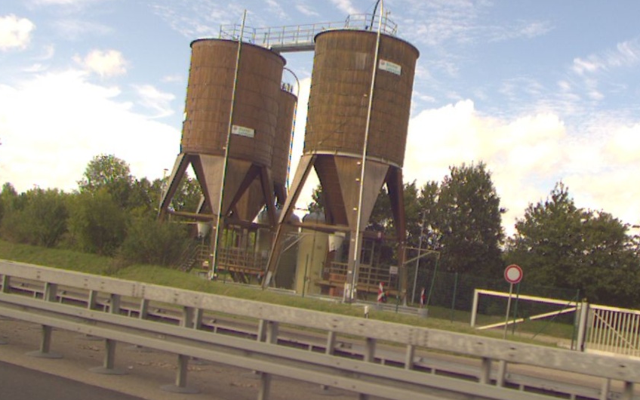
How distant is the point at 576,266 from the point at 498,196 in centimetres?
1083

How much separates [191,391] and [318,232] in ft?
140

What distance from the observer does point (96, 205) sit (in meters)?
39.9

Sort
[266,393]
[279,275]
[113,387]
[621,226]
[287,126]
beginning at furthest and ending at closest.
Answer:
[287,126], [279,275], [621,226], [266,393], [113,387]

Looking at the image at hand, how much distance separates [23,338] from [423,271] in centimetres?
4949

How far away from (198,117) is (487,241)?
22.9 metres

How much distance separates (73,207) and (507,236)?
32348 mm

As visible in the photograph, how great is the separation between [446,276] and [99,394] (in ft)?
167

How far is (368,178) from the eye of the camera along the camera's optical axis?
4284cm

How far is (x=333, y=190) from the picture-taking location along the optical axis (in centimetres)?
4484

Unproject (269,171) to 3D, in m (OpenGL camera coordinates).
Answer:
(-3.33, 1.80, -51.56)

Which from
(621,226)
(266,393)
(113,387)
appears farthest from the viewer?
(621,226)

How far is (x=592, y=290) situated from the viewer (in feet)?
166

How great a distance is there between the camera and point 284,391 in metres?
10.4

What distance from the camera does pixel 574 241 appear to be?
1950 inches

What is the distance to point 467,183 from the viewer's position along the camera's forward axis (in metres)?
57.8

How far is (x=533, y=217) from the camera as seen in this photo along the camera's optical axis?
52260mm

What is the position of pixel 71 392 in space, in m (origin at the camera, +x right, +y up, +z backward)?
(-2.67, -2.01, -8.11)

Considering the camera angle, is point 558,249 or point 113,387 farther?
point 558,249

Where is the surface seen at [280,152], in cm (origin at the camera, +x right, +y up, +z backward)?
(-310, 367, -6168)

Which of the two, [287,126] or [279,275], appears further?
[287,126]

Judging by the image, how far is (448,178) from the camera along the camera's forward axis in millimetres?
60164

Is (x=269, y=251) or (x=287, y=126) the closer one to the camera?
(x=269, y=251)
